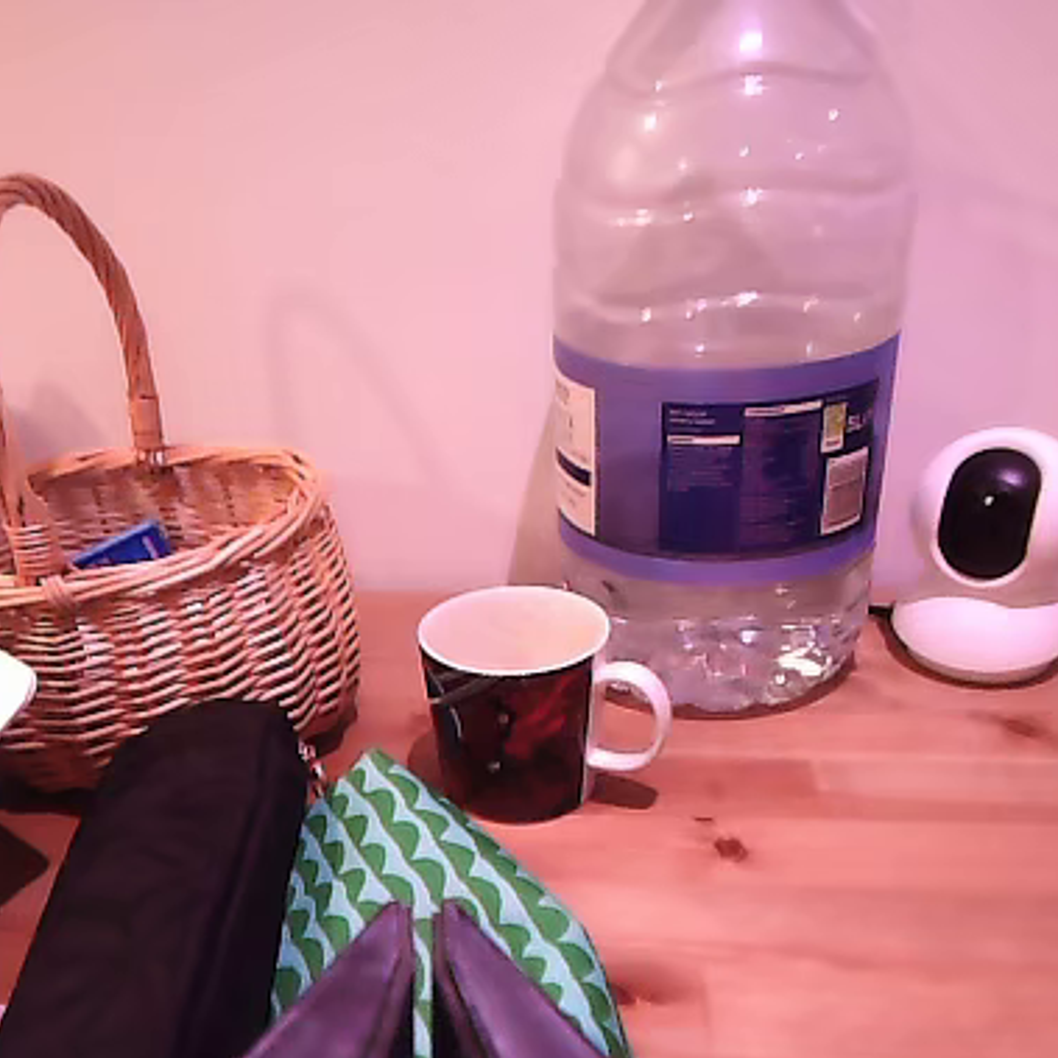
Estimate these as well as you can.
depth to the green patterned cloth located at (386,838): 0.46 metres.
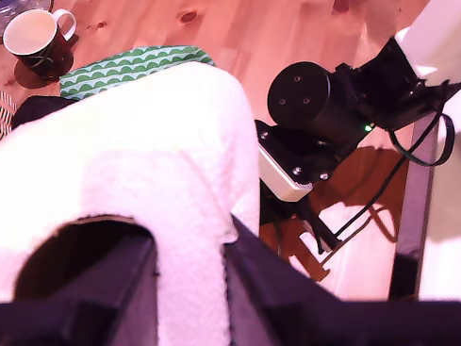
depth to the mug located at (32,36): 0.63 metres.
